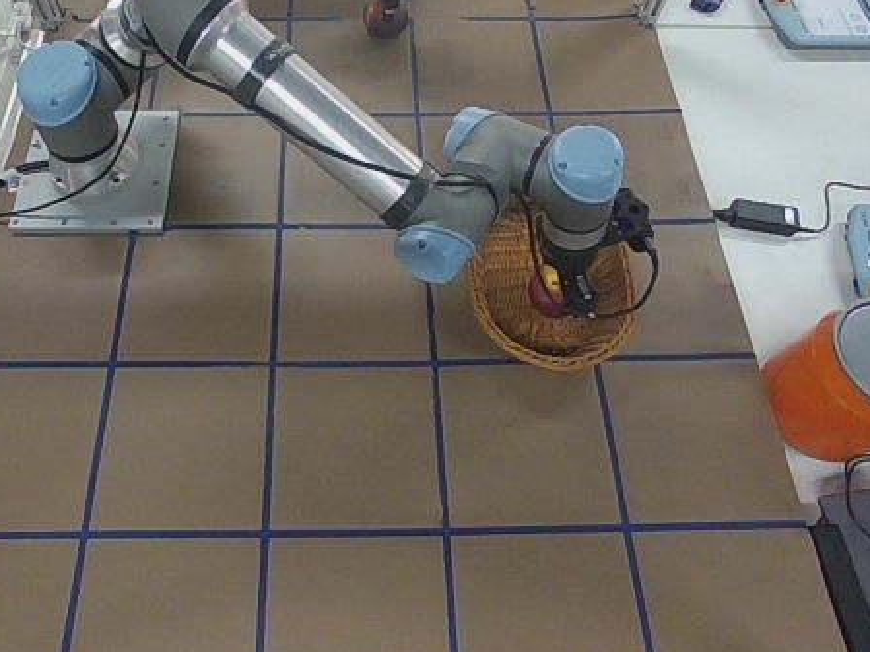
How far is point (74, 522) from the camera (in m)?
0.95
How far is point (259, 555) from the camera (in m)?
0.93
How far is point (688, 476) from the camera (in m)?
0.98
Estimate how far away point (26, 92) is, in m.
1.02
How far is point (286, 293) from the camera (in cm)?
112.1
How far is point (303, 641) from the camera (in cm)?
88.7
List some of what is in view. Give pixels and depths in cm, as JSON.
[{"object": "black power adapter", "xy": [756, 216], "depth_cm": 125.5}, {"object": "orange bucket grey lid", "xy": [869, 373], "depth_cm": 91.4}]
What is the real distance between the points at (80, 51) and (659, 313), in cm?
95.0
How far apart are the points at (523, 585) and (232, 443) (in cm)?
42.8
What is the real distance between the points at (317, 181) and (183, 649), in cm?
72.2
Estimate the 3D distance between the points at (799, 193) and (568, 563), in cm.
83.3
